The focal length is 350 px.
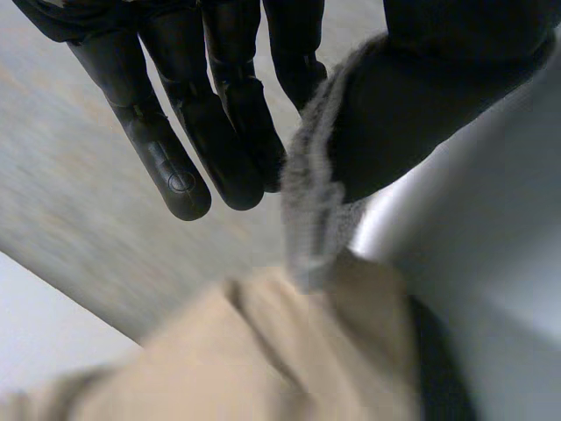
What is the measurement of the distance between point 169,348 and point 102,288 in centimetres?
39.5

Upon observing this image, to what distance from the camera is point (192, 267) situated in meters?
0.578

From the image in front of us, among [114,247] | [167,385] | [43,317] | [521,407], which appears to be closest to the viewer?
[521,407]

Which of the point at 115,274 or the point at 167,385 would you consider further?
the point at 115,274

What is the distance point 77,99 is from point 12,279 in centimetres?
28.7

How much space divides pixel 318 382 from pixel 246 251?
395 mm

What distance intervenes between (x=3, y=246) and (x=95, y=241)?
13.9 cm

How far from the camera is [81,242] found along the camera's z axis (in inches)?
21.78

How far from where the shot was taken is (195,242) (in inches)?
22.56

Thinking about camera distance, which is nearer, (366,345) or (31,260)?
(366,345)

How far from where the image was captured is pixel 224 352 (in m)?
0.201

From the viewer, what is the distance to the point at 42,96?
0.517 m

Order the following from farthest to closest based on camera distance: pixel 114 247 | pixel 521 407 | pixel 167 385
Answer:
pixel 114 247, pixel 167 385, pixel 521 407

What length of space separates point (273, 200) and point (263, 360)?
403 millimetres

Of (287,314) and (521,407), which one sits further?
(287,314)

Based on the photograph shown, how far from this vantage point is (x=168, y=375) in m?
0.225

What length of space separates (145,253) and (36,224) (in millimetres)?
173

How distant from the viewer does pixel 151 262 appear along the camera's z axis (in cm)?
57.0

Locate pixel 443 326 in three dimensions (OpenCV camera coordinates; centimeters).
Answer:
(11.4, 8.0, 24.0)

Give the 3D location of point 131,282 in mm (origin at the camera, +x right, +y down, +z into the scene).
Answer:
(-250, 116, 571)

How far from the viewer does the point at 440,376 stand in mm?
210

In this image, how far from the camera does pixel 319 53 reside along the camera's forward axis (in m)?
0.554

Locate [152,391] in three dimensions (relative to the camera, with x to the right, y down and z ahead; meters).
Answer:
(-0.088, 0.122, 0.234)
